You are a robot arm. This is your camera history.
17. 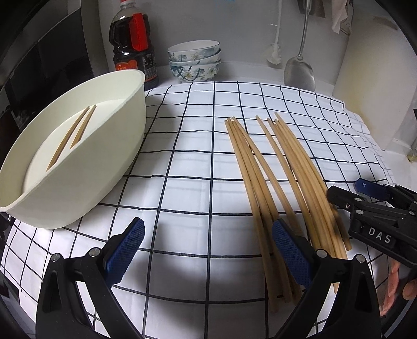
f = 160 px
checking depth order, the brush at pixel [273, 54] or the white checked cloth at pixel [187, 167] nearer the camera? white checked cloth
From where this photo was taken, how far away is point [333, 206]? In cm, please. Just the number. 13.6
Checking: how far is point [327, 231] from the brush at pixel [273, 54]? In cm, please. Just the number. 42.0
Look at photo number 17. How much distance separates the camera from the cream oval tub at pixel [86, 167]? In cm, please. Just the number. 9.6
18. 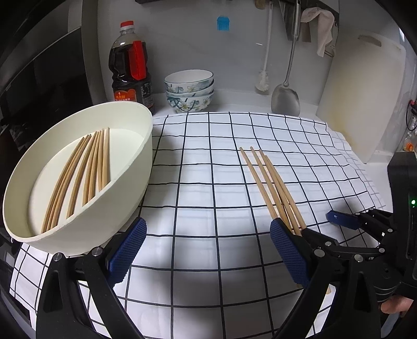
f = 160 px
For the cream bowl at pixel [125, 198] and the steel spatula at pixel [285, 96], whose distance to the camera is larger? steel spatula
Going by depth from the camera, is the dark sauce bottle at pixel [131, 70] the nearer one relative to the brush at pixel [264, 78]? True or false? True.
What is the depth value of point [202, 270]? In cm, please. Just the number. 13.9
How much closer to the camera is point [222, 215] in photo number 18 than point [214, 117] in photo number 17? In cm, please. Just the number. 4.5
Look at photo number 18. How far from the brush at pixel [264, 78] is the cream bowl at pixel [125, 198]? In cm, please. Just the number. 45.2
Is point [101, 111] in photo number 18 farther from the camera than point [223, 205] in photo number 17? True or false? True.
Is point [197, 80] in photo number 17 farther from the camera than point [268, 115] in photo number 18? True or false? False.
